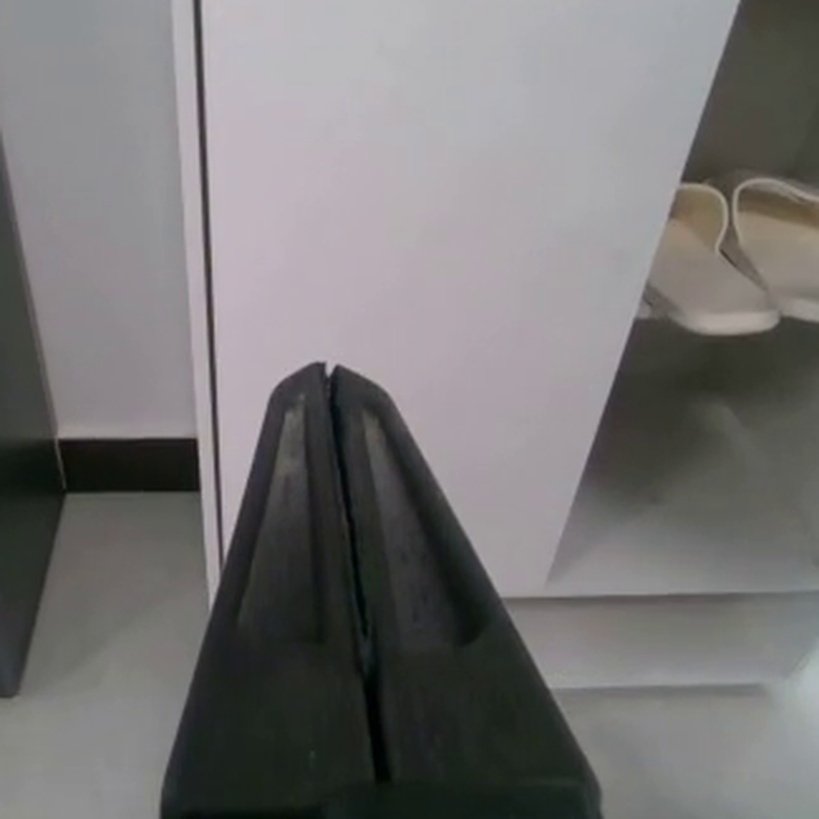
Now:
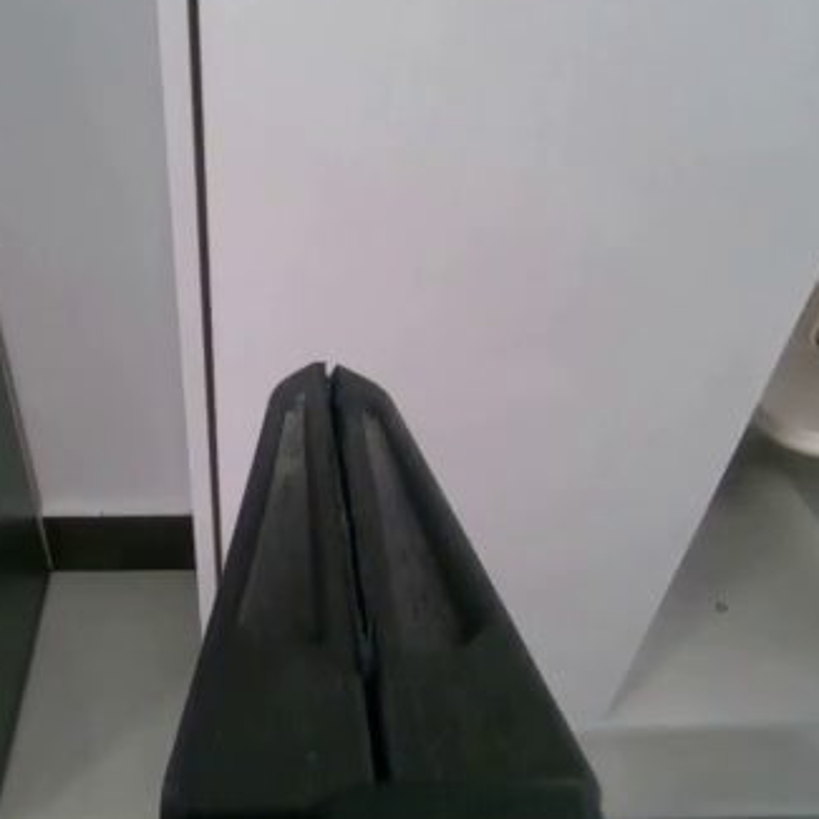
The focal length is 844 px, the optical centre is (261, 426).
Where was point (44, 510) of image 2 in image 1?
[59, 433]
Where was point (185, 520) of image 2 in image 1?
[190, 442]
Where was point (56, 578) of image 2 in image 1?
[70, 499]
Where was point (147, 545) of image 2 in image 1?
[154, 466]
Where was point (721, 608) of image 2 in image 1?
[655, 501]
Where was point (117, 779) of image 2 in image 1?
[127, 660]
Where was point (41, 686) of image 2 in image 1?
[59, 585]
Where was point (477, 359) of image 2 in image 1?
[421, 235]
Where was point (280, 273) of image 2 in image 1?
[264, 160]
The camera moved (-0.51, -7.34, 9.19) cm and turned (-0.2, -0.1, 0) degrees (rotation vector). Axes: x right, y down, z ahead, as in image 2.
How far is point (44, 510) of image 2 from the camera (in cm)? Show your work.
Match in image 1: (59, 433)
Lens distortion: small
Corrected for the turn = (59, 433) rotated by (0.2, 0.1, 0) degrees = (61, 430)
Parallax in y = 430 - 510 = -80 px
Pixels from centre = 430 - 426 = 4 px
Depth = (focal length * move down - pixels from centre * move ahead) / parallax = (844 * (-7.34) - 4 * 9.19) / (-80) = (-6194.96 - 36.76) / (-80) = -6231.72 / (-80) = 77.9 cm
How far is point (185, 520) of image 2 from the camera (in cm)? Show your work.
Match in image 1: (190, 442)
Lens distortion: small
Corrected for the turn = (190, 442) rotated by (0.2, 0.1, 0) degrees = (191, 439)
Parallax in y = 439 - 520 = -81 px
Pixels from centre = 439 - 426 = 13 px
Depth = (focal length * move down - pixels from centre * move ahead) / parallax = (844 * (-7.34) - 13 * 9.19) / (-81) = (-6194.96 - 119.47) / (-81) = -6314.43 / (-81) = 78.0 cm
